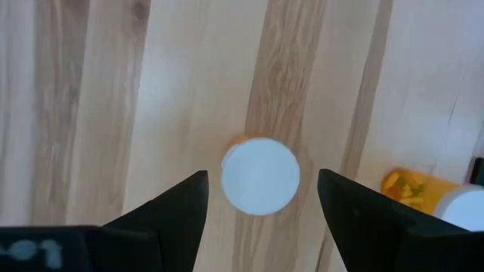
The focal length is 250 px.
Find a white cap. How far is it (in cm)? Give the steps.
Pixel: (259, 162)
Edge pixels: (221, 176), (299, 176)
Size in the image = 299 - 221 = 78 px
Physical size ≈ 4.5 cm
Depth = focal length × physical size / size in the image = 250 × 4.5 / 78 = 14.4 cm
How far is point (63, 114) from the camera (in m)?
0.190
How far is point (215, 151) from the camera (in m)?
0.205
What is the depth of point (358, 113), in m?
0.213
